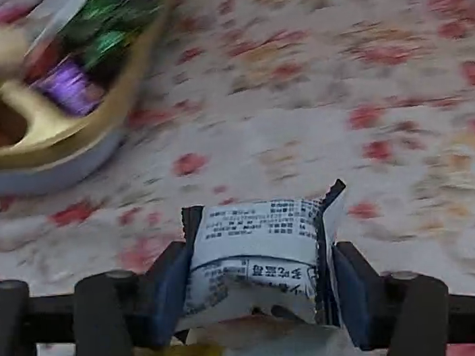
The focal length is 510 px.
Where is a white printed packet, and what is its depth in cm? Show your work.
Location: (259, 258)
Endpoints: (192, 256), (331, 253)
Span in the image = sqrt((331 - 192)^2 + (256 - 253)^2) = 139 px
Physical span ≈ 3.5 cm
Distance = focal length * physical span / span in the image = 510 * 3.5 / 139 = 12.8 cm
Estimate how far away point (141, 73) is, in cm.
26.2
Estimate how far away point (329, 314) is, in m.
0.12
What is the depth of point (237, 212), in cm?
13.5
